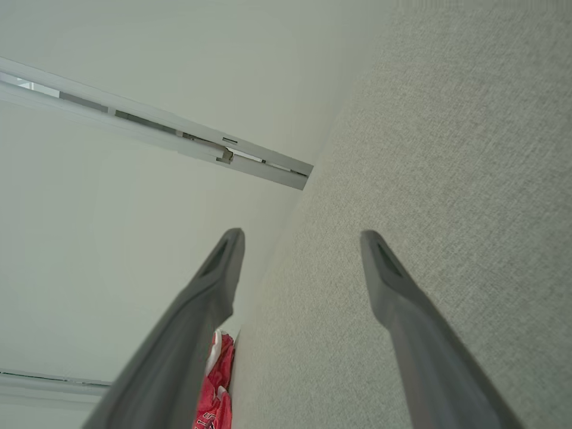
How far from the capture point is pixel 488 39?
6.98 inches

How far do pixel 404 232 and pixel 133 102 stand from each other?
2.159 ft

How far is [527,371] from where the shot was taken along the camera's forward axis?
0.119 meters

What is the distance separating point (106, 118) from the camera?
2.123 ft

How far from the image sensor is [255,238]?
2.807 feet

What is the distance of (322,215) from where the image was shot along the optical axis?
1.118 ft

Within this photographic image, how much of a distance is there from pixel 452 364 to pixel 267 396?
354 mm

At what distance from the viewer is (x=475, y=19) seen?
0.634 ft

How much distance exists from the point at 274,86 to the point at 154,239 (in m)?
0.517

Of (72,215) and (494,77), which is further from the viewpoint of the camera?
(72,215)

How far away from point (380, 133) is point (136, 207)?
0.689 meters

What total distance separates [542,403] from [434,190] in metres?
0.119

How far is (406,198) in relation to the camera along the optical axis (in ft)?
0.688

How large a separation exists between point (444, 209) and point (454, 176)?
0.069 feet

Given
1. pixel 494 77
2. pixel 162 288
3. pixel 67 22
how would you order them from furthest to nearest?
pixel 162 288
pixel 67 22
pixel 494 77

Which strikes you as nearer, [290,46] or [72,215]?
[290,46]

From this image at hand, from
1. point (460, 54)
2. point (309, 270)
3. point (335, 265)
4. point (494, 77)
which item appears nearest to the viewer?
point (494, 77)

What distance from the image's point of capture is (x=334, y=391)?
23.5 centimetres

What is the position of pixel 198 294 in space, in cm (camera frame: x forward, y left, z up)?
(7.9, 2.3, -2.1)

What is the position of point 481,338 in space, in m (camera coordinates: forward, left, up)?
(0.139, -0.095, -0.060)

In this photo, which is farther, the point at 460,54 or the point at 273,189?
the point at 273,189

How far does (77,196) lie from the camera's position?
28.74 inches

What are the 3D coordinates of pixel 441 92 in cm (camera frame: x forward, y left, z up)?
(20.6, -11.1, 8.7)
